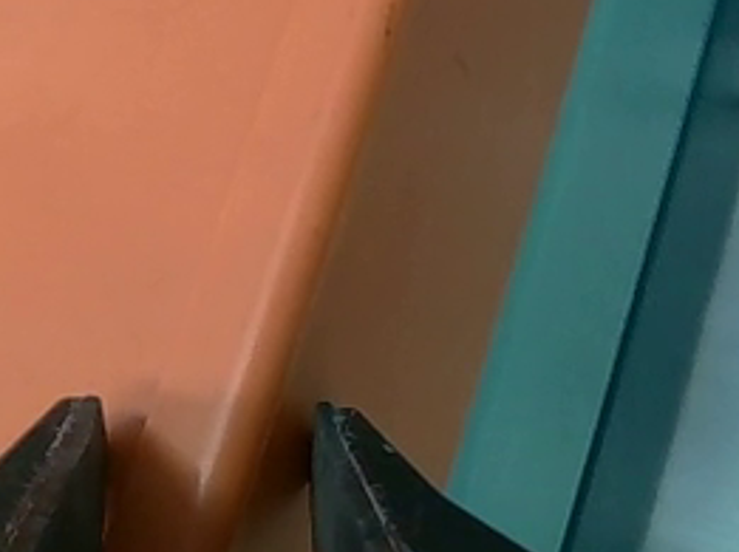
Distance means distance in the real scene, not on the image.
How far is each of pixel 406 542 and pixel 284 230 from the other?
0.058 metres

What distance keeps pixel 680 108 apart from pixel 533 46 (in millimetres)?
109

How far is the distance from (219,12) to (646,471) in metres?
0.216

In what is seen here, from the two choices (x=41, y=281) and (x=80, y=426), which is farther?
(x=41, y=281)

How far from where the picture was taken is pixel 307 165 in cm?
14.4

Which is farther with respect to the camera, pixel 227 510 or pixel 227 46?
pixel 227 46

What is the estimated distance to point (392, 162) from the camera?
0.155 m

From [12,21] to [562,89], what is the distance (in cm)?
9.9

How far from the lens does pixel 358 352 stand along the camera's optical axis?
0.156 metres

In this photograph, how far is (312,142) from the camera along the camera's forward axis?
5.71 inches

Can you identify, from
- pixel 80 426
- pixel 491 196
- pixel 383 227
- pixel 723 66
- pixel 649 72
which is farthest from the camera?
pixel 723 66

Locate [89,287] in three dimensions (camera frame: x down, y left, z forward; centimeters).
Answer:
(0.2, 4.0, 15.8)

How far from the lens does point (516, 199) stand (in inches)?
7.81

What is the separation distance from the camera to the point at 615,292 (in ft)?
0.886

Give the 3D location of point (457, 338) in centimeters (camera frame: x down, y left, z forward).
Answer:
(1.0, -1.4, 18.6)

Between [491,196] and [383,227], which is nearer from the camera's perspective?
[383,227]

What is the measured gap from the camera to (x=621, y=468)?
1.001 ft

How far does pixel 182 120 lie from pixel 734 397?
237 millimetres

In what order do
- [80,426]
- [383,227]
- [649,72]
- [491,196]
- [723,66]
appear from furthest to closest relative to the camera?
[723,66]
[649,72]
[491,196]
[383,227]
[80,426]

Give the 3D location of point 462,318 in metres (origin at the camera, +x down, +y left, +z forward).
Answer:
(0.007, -0.015, 0.186)

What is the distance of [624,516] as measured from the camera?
1.041 ft

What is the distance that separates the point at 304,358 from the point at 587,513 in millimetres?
158

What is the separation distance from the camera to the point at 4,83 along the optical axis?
178mm
